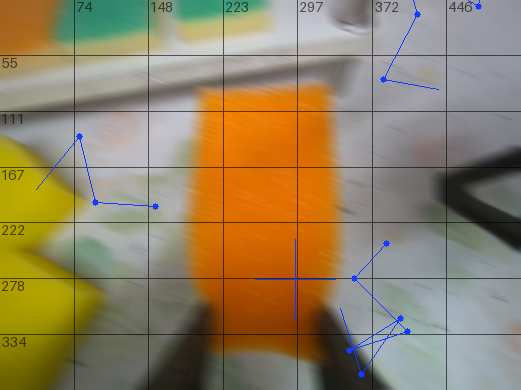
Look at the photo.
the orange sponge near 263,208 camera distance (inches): 4
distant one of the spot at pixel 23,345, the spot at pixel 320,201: spot at pixel 23,345
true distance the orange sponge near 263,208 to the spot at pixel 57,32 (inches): 7
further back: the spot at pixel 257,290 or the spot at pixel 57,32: spot at pixel 57,32
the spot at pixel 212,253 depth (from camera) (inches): 4
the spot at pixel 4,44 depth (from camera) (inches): 6
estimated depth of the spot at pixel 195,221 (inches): 4
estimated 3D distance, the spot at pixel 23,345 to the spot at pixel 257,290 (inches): 6
